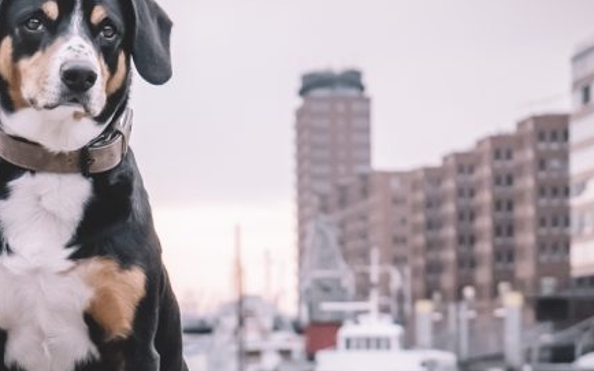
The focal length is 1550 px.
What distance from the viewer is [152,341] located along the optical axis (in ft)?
11.3

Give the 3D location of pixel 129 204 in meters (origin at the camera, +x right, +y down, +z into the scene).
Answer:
(-0.37, 0.04, 3.45)

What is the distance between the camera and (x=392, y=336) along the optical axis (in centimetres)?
7049

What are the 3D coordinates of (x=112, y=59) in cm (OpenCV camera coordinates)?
(-40, -28, 341)

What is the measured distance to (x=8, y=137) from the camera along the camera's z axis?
134 inches

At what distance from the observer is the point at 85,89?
3254mm

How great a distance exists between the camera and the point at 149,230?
3.52 meters

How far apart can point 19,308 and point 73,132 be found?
1.34 ft

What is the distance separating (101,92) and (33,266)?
15.9 inches

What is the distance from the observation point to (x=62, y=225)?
3345 millimetres

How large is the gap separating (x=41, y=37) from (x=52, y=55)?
0.08 meters

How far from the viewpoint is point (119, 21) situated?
344 cm

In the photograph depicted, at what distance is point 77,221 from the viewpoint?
3.35 metres

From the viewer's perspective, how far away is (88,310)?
11.0 ft

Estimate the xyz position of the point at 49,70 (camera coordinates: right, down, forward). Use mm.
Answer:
(-518, -242, 3244)

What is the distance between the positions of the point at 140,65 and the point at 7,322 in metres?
0.65
